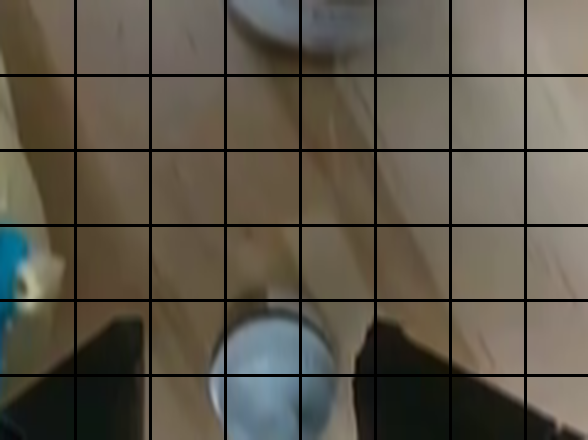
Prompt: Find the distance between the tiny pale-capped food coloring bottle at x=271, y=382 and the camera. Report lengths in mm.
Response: 102 millimeters

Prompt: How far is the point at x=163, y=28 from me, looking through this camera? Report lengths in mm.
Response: 138 millimeters

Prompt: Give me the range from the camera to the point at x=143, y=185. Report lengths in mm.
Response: 140 millimeters

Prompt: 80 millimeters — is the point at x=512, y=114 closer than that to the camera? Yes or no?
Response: no

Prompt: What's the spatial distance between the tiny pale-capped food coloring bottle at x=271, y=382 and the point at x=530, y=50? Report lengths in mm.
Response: 76 millimeters

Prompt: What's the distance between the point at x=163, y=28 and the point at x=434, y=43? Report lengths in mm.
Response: 47 millimeters

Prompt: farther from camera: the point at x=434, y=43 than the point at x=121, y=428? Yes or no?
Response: yes

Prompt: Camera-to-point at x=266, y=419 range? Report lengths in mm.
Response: 102 millimeters

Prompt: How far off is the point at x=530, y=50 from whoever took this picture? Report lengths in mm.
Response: 141 millimeters

